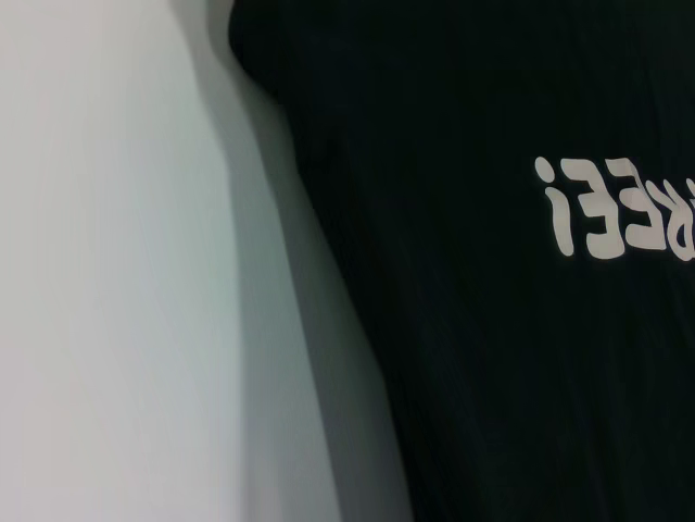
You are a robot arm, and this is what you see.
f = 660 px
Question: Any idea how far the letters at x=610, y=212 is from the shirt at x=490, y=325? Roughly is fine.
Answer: Approximately 5 inches.

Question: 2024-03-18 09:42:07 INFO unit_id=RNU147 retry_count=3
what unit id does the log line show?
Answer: it's RNU147

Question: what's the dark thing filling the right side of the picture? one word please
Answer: shirt

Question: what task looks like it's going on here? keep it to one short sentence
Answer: it looks like a piece of clothing is laid out, maybe to be folded.

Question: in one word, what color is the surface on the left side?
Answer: white

